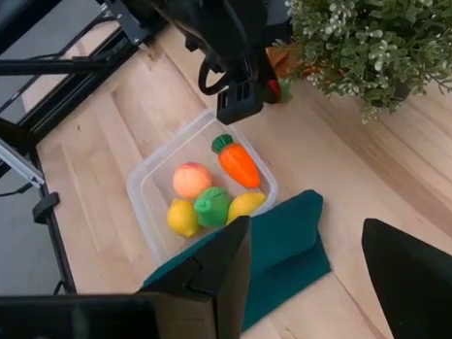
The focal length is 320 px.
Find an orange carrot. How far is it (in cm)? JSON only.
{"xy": [240, 166], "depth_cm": 40.5}
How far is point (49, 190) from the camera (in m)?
0.582
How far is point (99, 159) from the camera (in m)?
0.563
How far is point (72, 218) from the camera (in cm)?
53.5
